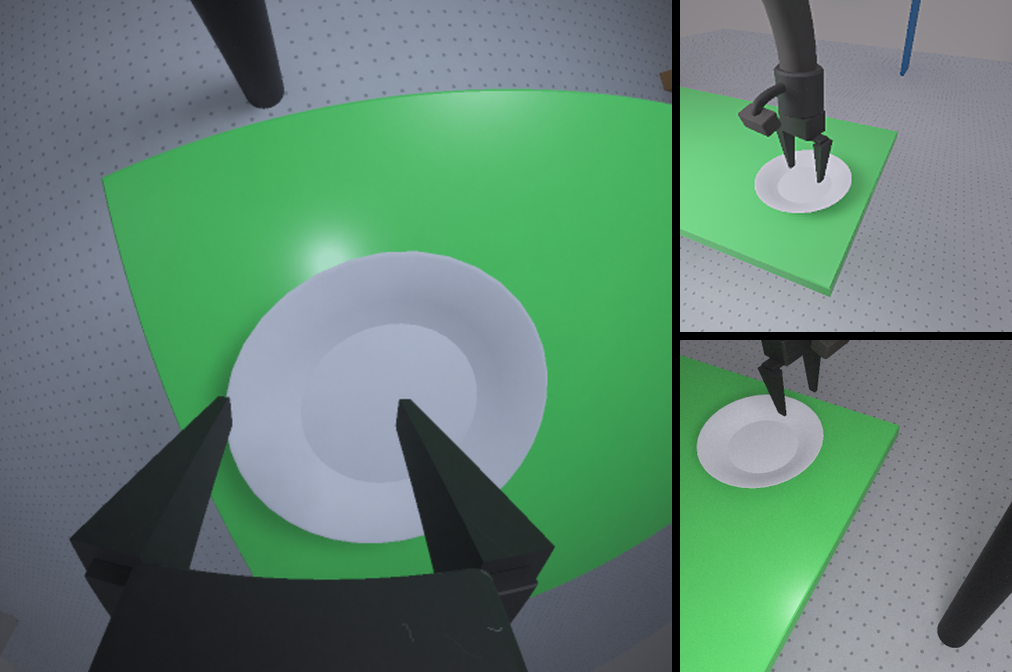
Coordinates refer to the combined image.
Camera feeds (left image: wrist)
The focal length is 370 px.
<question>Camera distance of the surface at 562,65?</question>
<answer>About 70.9 cm.</answer>
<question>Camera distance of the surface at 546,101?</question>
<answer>About 19.3 cm.</answer>
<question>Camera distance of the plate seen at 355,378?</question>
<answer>About 23.8 cm.</answer>
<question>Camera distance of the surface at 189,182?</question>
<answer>About 19.9 cm.</answer>
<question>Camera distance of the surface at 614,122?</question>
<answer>About 19.7 cm.</answer>
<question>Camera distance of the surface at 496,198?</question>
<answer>About 21.2 cm.</answer>
